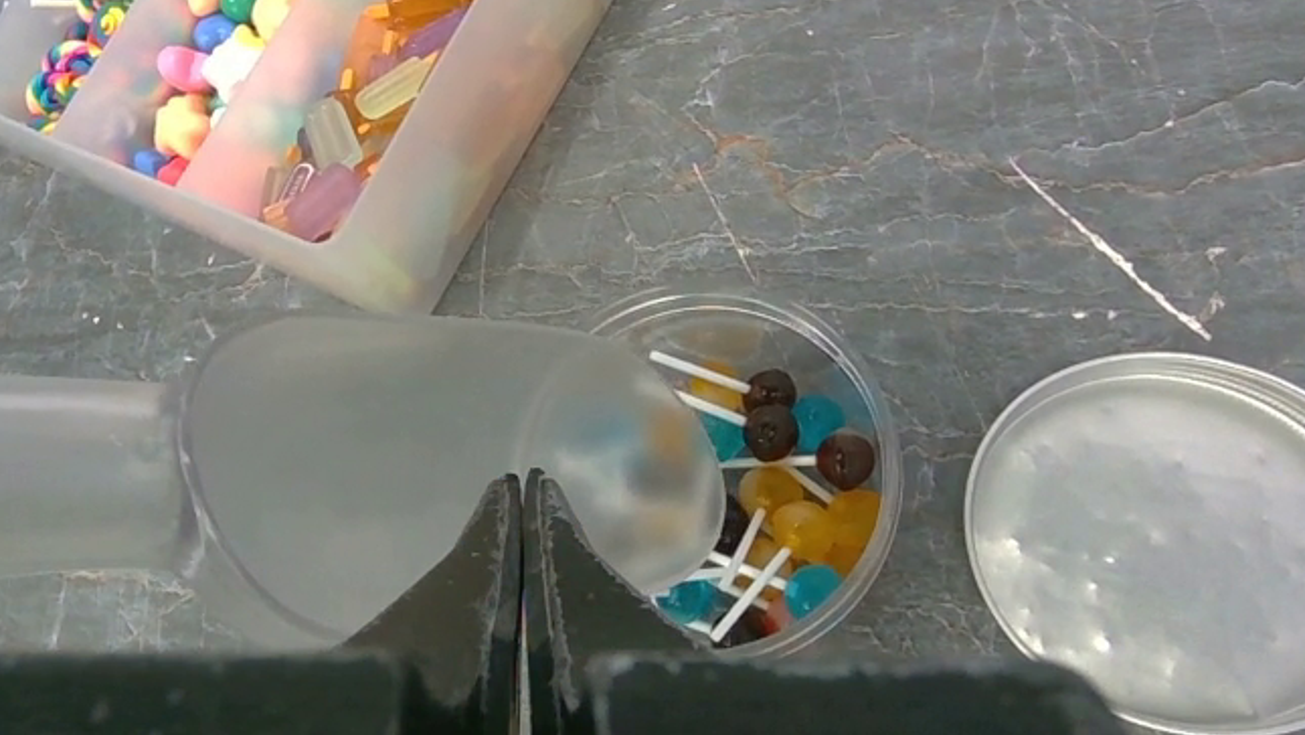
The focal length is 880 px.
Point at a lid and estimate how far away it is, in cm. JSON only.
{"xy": [1184, 527], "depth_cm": 19.9}
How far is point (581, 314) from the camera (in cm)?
27.1
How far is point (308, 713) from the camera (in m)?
0.03
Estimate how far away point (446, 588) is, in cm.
9.4
